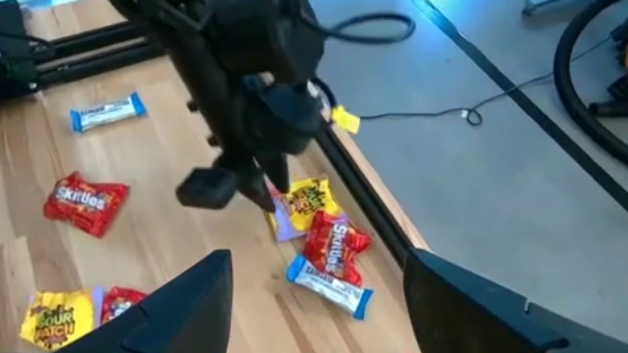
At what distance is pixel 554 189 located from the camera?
65.54 inches

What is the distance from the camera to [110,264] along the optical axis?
44.4cm

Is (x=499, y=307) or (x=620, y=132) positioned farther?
(x=620, y=132)

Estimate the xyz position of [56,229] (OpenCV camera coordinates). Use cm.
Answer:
(-29.1, 6.0, 45.9)

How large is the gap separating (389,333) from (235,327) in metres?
0.16

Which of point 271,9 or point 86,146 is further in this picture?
point 86,146

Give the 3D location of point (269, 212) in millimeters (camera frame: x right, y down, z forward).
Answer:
(-53, 43, 500)

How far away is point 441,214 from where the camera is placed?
154.4 centimetres

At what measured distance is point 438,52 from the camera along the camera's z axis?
6.711 feet

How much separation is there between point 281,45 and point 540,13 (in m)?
2.41

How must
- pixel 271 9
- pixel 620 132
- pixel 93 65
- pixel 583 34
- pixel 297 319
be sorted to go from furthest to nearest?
pixel 583 34 → pixel 620 132 → pixel 93 65 → pixel 297 319 → pixel 271 9

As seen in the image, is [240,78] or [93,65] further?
[93,65]

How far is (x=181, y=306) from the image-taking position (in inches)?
2.77

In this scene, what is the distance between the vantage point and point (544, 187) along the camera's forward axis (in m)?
1.66

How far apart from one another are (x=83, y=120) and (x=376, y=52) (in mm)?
1658

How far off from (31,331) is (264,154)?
11.30 inches

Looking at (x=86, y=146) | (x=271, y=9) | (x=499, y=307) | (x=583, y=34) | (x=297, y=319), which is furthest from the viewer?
(x=583, y=34)

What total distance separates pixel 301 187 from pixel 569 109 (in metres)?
1.77

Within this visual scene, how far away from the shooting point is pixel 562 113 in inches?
74.63

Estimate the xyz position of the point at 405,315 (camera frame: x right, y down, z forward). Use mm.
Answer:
(95, 146, 450)

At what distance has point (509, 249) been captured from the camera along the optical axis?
1.50 meters

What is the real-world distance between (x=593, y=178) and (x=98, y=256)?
181.8 cm

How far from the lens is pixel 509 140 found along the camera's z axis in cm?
177.9
